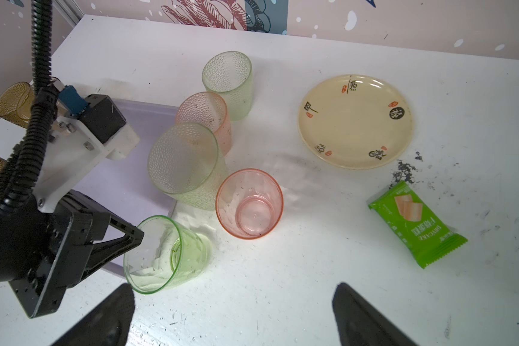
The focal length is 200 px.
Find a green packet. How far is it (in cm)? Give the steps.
Location: (418, 227)
Edge pixels: (399, 238), (431, 211)
Size in the image = sqrt((431 - 399)^2 + (238 - 211)^2) = 42 px
Physical size: about 4.6 cm
Distance = focal length * physical size / size in the image = 200 * 4.6 / 42 = 21.9 cm
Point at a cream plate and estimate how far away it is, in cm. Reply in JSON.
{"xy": [356, 119], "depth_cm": 30.7}
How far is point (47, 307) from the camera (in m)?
0.129
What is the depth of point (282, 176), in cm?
30.2
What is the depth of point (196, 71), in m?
0.413
